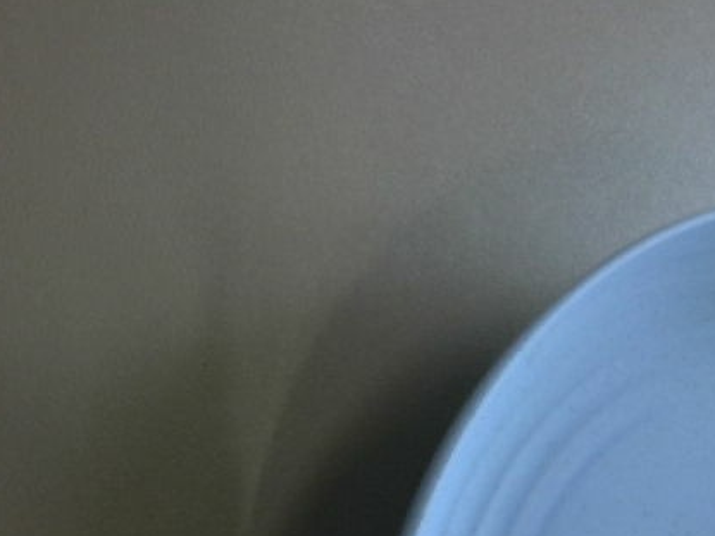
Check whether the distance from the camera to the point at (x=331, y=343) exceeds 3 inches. Yes
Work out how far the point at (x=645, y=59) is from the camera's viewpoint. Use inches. 9.1 inches
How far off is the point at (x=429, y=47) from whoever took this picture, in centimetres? 19.9 centimetres
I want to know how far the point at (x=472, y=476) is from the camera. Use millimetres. 162 millimetres
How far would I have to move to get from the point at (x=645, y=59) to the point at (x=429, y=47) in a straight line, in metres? 0.069 metres
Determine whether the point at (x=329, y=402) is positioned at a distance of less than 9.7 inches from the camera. Yes
